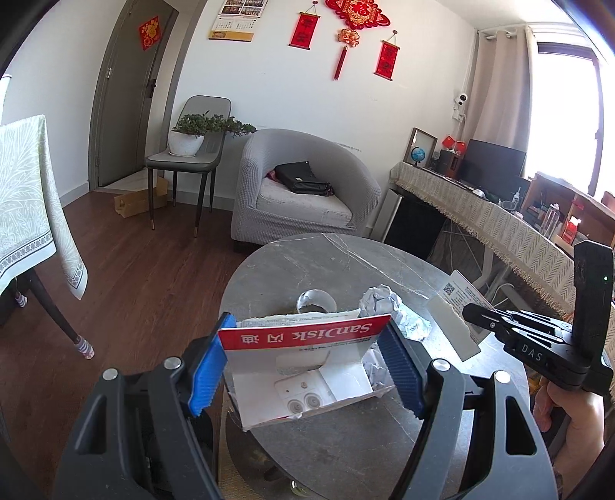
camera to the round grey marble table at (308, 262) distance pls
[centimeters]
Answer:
35 centimeters
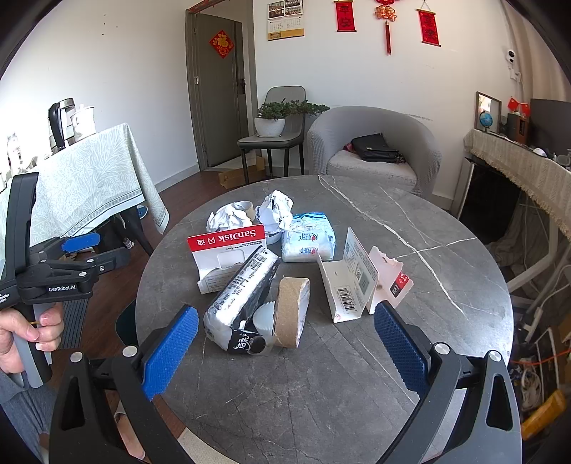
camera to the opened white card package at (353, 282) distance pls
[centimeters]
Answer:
19 centimeters
